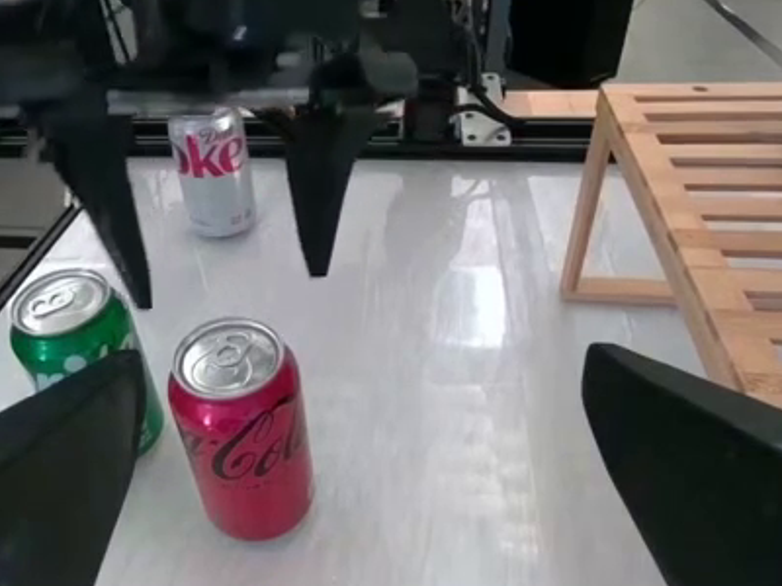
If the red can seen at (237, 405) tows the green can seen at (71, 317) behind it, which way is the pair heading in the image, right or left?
right
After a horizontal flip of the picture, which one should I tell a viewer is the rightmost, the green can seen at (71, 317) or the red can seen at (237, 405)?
the green can
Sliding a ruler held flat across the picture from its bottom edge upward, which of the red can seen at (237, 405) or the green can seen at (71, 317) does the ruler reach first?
the red can
